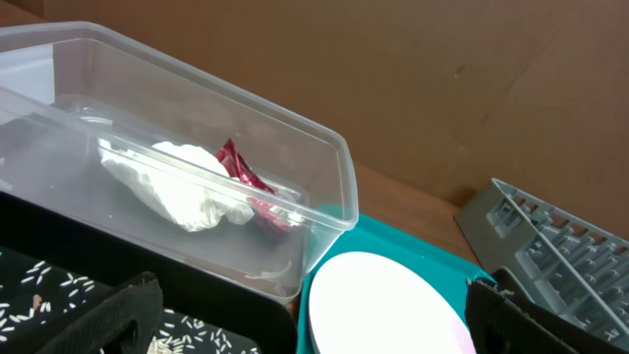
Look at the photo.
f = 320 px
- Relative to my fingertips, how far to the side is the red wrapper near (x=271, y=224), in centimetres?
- Left: 3.4 cm
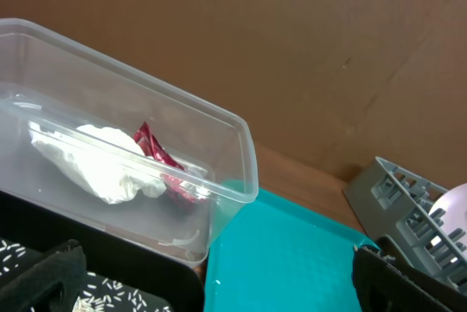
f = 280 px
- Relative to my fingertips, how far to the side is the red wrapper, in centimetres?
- Left: 3.0 cm
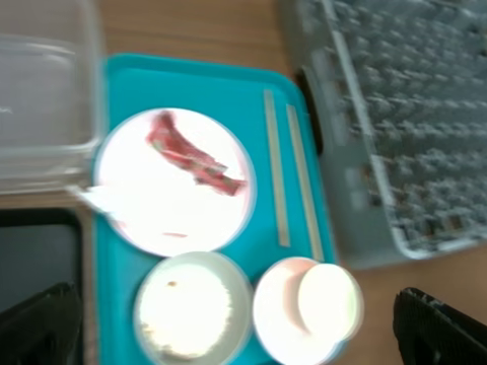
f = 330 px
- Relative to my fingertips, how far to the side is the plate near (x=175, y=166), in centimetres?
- Left: 7.9 cm
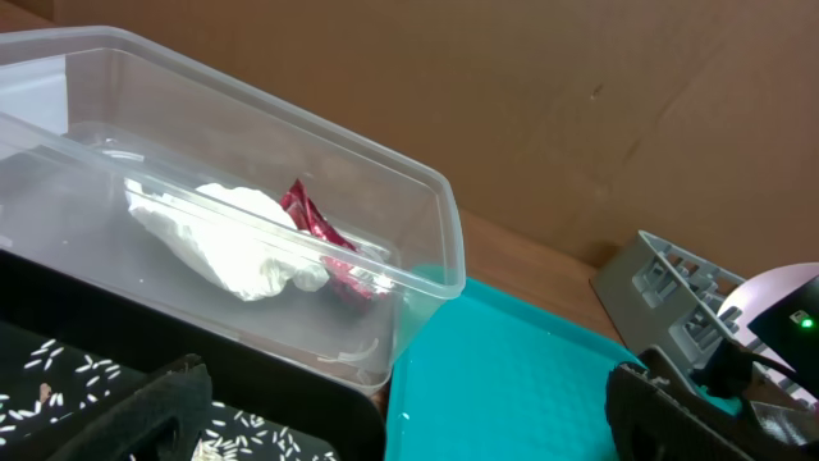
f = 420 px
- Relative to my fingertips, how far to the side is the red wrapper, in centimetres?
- Left: 3.4 cm
